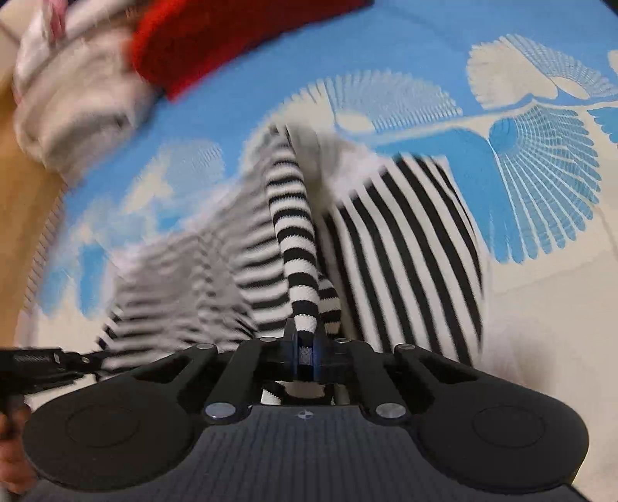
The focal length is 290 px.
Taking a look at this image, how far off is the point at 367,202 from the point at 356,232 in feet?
0.091

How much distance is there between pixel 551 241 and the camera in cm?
16.8

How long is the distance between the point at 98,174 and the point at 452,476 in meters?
0.940

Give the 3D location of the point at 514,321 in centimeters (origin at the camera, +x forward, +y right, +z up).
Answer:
(16.3, 14.6, -4.3)

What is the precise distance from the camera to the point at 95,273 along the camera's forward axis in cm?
42.8

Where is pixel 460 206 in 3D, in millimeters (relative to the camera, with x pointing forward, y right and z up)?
(200, 118, 42)

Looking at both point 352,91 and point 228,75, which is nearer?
point 352,91

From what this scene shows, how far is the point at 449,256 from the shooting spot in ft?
0.623

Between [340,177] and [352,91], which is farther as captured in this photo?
[352,91]

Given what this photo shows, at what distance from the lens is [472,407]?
5.2 cm

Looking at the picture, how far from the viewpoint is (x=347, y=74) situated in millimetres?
354

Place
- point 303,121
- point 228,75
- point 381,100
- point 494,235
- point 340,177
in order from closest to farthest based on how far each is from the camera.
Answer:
point 494,235 < point 340,177 < point 381,100 < point 303,121 < point 228,75

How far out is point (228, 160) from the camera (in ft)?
1.231

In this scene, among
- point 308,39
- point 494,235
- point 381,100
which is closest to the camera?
point 494,235

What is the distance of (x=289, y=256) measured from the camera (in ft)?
0.526

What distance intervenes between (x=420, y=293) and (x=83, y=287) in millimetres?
572

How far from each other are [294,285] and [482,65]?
371mm

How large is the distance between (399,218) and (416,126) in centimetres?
12.7

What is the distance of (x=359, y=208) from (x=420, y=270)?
0.074m

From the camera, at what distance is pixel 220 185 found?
0.359m

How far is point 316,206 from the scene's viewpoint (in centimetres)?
25.3

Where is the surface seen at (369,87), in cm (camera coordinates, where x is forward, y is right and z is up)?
(32.3, 8.1, 22.4)

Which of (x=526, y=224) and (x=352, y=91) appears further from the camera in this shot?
(x=352, y=91)
